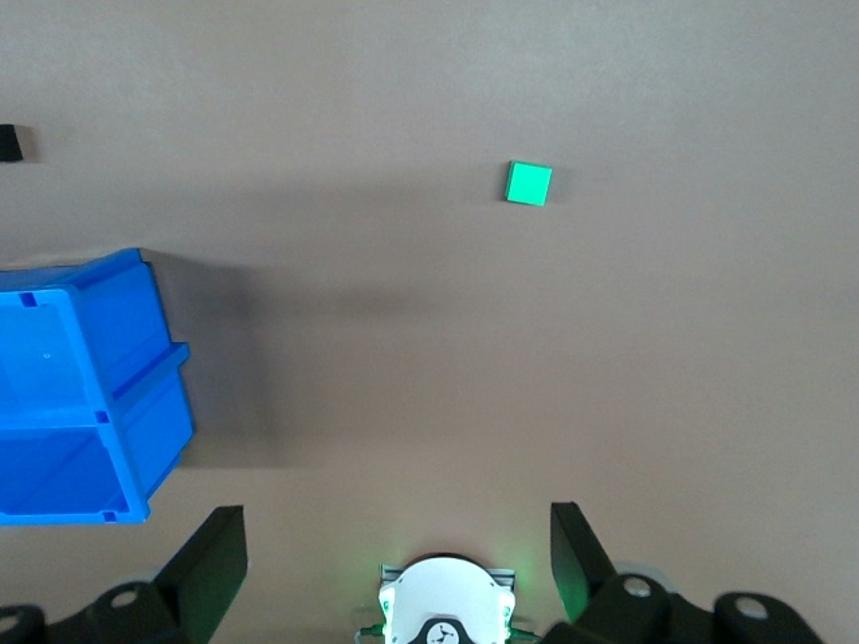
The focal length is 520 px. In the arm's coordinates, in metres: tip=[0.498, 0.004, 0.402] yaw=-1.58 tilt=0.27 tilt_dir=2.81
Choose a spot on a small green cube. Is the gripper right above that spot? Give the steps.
Small green cube: at (529, 180)
Going straight down, the gripper lands at: (451, 240)
Error right in the image ≈ 0.074 m
Error up in the image ≈ 0.064 m
Image right, in the arm's axes = (cos(yaw), sin(yaw)) = (cos(-1.58), sin(-1.58)) = (-0.009, -1.000)
Image up, in the arm's axes = (-sin(yaw), cos(yaw)) = (1.000, -0.009)
Move = error right × image right + error up × image up = 0.074 × (-0.009, -1.000) + 0.064 × (1.000, -0.009) = (0.063, -0.075) m
Target = tip + move = (0.498, 0.004) + (0.063, -0.075) = (0.561, -0.071) m
Distance to move = √(0.063² + (-0.075)²) = 0.098 m
Lined up (within 0.02 m)? 0.098 ≥ 0.02, so no
